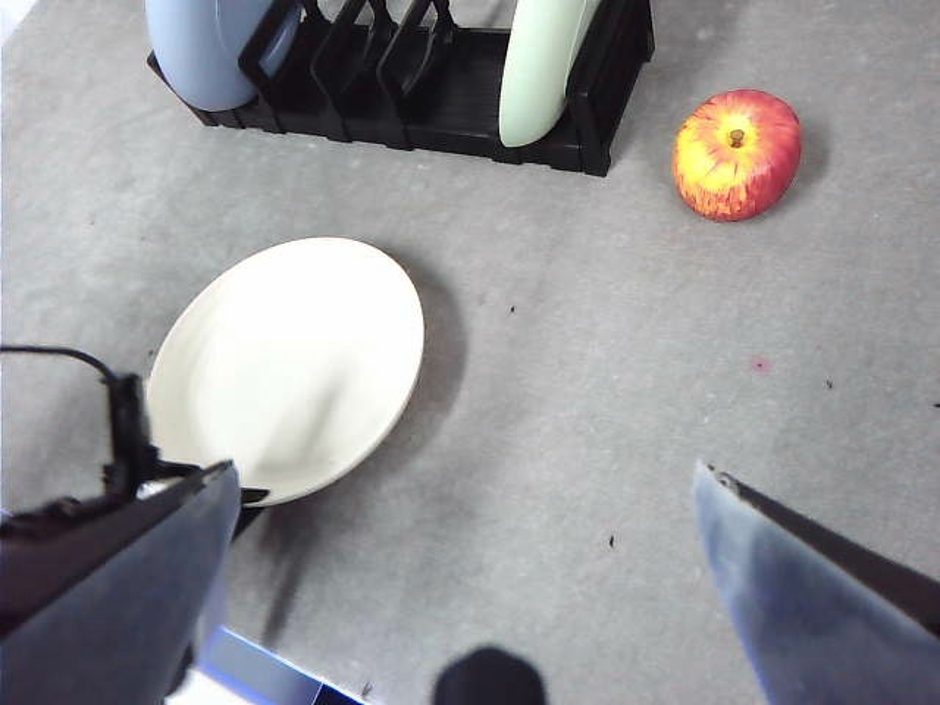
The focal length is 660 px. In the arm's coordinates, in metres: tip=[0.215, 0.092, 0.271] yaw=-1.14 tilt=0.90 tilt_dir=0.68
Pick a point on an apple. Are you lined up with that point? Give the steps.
Apple: at (739, 154)
Going straight down, the gripper lands at: (616, 622)
Offset right in the picture ≈ 0.096 m
Offset up in the picture ≈ 0.234 m
Picture right, in the arm's axes = (cos(yaw), sin(yaw)) = (cos(-1.14), sin(-1.14)) = (0.418, -0.909)
Picture up, in the arm's axes = (-sin(yaw), cos(yaw)) = (0.909, 0.418)
Move = offset right · picture right + offset up · picture up = 0.096 · (0.418, -0.909) + 0.234 · (0.909, 0.418) = (0.253, 0.011) m
New position = tip + move = (0.215, 0.092) + (0.253, 0.011) = (0.468, 0.103) m
Length of the move = √(0.253² + 0.011²) = 0.253 m
Lined up (within 0.02 m)? 0.253 ≥ 0.02, so no
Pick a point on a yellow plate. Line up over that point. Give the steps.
Yellow plate: at (285, 360)
Going straight down, the gripper lands at: (616, 622)
Offset right in the picture ≈ -0.223 m
Offset up in the picture ≈ 0.182 m
Picture right, in the arm's axes = (cos(yaw), sin(yaw)) = (cos(-1.14), sin(-1.14)) = (0.418, -0.909)
Picture up, in the arm's axes = (-sin(yaw), cos(yaw)) = (0.909, 0.418)
Move = offset right · picture right + offset up · picture up = -0.223 · (0.418, -0.909) + 0.182 · (0.909, 0.418) = (0.072, 0.279) m
New position = tip + move = (0.215, 0.092) + (0.072, 0.279) = (0.287, 0.371) m
Length of the move = √(0.072² + 0.279²) = 0.288 m
Lined up before moving (within 0.02 m)? 0.288 ≥ 0.02, so no
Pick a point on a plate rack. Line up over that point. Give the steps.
Plate rack: at (454, 112)
Going straight down, the gripper lands at: (616, 622)
Offset right in the picture ≈ -0.092 m
Offset up in the picture ≈ 0.376 m
Picture right, in the arm's axes = (cos(yaw), sin(yaw)) = (cos(-1.14), sin(-1.14)) = (0.418, -0.909)
Picture up, in the arm's axes = (-sin(yaw), cos(yaw)) = (0.909, 0.418)
Move = offset right · picture right + offset up · picture up = -0.092 · (0.418, -0.909) + 0.376 · (0.909, 0.418) = (0.303, 0.241) m
New position = tip + move = (0.215, 0.092) + (0.303, 0.241) = (0.518, 0.333) m
Length of the move = √(0.303² + 0.241²) = 0.387 m
Lined up before moving (within 0.02 m)? 0.387 ≥ 0.02, so no
